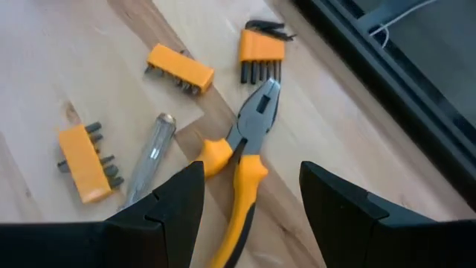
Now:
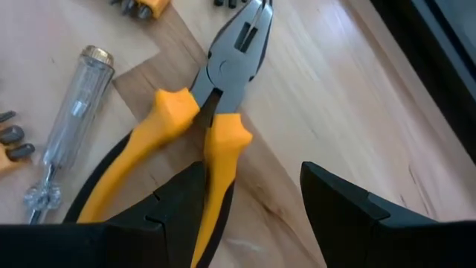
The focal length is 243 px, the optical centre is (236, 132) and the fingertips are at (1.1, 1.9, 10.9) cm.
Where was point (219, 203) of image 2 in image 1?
[243, 219]
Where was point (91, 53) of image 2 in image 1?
[163, 117]
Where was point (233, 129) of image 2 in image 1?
[254, 165]
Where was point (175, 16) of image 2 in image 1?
[215, 92]
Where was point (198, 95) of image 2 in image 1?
[231, 143]
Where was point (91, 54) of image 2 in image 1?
[163, 117]
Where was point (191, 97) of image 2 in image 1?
[227, 144]
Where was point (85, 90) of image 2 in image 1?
[159, 139]
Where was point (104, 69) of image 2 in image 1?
[170, 126]
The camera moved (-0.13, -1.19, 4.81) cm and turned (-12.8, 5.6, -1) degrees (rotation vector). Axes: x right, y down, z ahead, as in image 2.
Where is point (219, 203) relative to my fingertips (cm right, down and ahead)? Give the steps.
In image 1: (243, 219)
Lens distortion: small
Corrected for the turn = (243, 219) rotated by (12.8, -5.6, 1) degrees = (218, 161)
Parallax in y = 161 - 203 = -42 px
Pixels from centre = 161 - 132 = 29 px
Depth = (focal length * move down - pixels from centre * move ahead) / parallax = (243 * (-1.19) - 29 * 4.81) / (-42) = (-289.17 - 139.49) / (-42) = -428.66 / (-42) = 10.2 cm
Right of the camera = (x - centre x) * depth / focal length = (219 - 236) * 10.2 / 243 = -0.7 cm
Down from the camera = (y - centre y) * depth / focal length = (203 - 132) * 10.2 / 243 = 3.0 cm
From the fingertips = (right, down, depth) - fingertips = (-0.7, 3.0, 10.2) - (1.1, 1.9, 10.9) = (-1.8, 1.1, -0.7) cm
Would closing now pinch that exact spot? yes
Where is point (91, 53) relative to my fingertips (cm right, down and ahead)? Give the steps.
In image 1: (163, 117)
Lens distortion: small
Corrected for the turn = (163, 117) rotated by (12.8, -5.6, 1) degrees = (133, 58)
Parallax in x = 133 - 91 = 42 px
Pixels from centre = 133 - 236 = -103 px
Depth = (focal length * move right - pixels from centre * move ahead) / parallax = (243 * (-0.13) - (-103) * 4.81) / 42 = (-31.59 - (-495.43)) / 42 = 463.84 / 42 = 11.0 cm
Right of the camera = (x - centre x) * depth / focal length = (91 - 236) * 11.0 / 243 = -6.6 cm
Down from the camera = (y - centre y) * depth / focal length = (53 - 132) * 11.0 / 243 = -3.6 cm
From the fingertips = (right, down, depth) - fingertips = (-6.6, -3.6, 11.0) - (1.1, 1.9, 10.9) = (-7.7, -5.5, 0.1) cm
Would closing now pinch that exact spot? no
